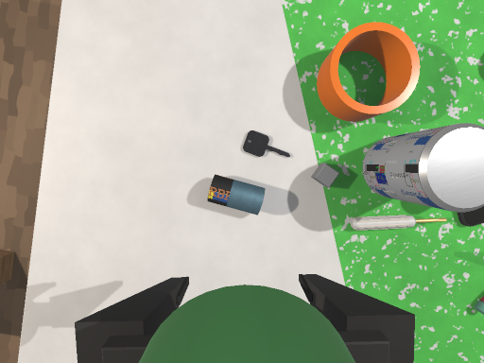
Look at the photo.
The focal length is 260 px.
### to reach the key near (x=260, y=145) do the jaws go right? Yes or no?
yes

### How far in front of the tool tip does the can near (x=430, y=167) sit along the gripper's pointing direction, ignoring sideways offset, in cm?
about 7.3 cm

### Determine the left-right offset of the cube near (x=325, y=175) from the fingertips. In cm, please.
9.6 cm to the right

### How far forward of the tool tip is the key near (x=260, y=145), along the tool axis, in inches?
about 7.1 in

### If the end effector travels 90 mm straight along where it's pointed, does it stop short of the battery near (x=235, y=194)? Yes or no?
yes

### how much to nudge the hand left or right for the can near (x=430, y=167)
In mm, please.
153 mm to the right

